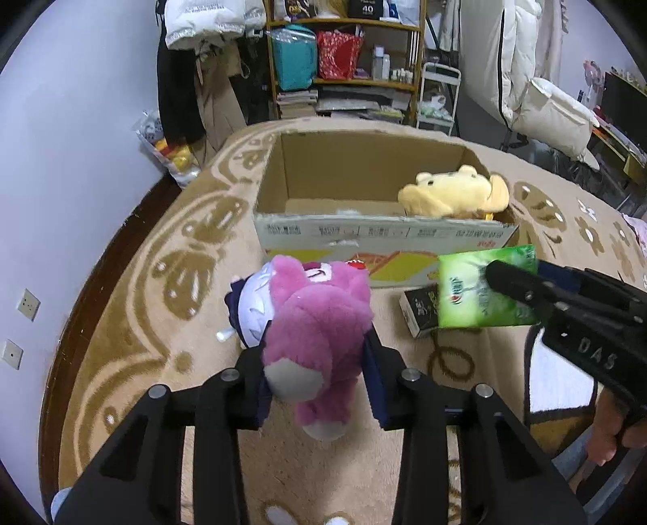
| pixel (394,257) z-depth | 0.22 meters |
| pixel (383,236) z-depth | 0.19 meters |
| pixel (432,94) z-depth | 0.94 meters |
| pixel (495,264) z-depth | 0.13 meters |
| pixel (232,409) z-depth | 0.06 meters |
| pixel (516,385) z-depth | 0.18 meters |
